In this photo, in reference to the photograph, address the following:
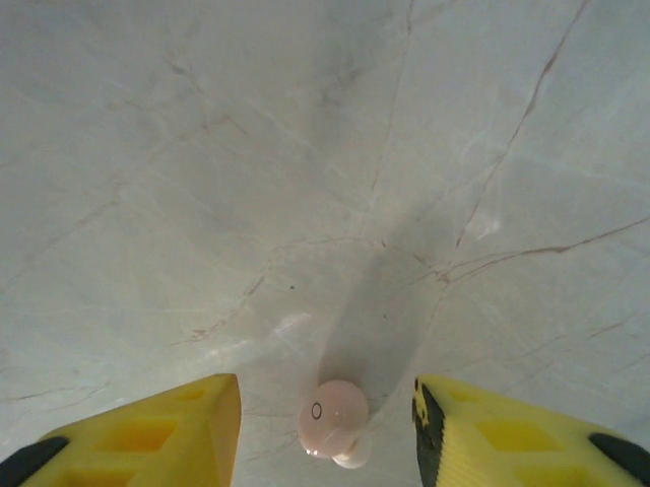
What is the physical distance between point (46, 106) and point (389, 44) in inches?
2.94

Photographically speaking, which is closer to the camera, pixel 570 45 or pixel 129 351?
pixel 570 45

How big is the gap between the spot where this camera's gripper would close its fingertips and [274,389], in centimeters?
2.5

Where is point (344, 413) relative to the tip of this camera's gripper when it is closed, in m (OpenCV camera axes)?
(0.005, 0.009, 0.012)

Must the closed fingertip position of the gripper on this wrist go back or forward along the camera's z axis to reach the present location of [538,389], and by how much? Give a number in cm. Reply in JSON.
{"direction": "forward", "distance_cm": 1.8}

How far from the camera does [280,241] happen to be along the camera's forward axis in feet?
0.316

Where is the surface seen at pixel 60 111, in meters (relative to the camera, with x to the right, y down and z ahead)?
(-0.057, -0.029, 0.086)

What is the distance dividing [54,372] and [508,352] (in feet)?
0.414

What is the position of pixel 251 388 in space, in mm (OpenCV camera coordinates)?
(-19, 40, 112)

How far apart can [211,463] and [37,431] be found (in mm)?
81

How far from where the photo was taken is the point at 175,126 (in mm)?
87

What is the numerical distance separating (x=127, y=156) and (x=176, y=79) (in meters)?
0.021

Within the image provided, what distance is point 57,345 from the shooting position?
0.355ft

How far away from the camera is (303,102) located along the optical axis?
0.085m

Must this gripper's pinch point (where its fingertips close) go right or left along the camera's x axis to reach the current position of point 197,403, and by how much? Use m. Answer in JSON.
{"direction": "left", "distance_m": 0.025}

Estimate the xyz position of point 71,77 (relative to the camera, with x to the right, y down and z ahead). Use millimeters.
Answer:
(-53, -36, 84)

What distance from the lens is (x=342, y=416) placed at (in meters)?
0.104

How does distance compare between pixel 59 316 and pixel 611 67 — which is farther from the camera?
pixel 59 316

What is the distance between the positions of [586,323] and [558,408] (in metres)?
0.028

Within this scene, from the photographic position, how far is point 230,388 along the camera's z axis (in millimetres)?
86

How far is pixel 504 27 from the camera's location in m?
0.079

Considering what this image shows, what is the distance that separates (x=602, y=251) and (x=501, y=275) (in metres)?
0.025

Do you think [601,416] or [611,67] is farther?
[601,416]

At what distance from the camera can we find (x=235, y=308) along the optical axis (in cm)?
10.3

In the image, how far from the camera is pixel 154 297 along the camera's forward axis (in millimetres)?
102
